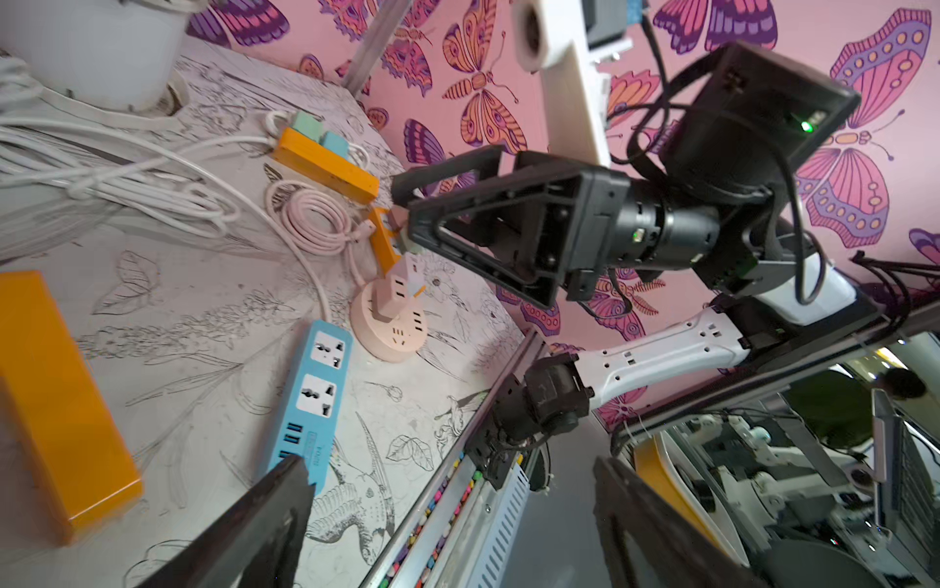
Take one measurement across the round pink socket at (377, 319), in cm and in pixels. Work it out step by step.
Actual size ≈ 10.7 cm
Edges: (350, 307), (425, 340)
Apparent size = √((425 - 350)² + (340 - 307)²) = 82 px
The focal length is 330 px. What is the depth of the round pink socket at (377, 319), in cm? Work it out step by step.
Depth = focal length × actual size / apparent size = 330 × 10.7 / 82 = 43.1 cm
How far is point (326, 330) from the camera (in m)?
0.355
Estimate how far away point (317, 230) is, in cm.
45.2
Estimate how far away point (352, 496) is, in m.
0.314
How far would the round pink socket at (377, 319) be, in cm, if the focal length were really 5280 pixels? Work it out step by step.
Depth = focal length × actual size / apparent size = 5280 × 10.7 / 82 = 689.0 cm
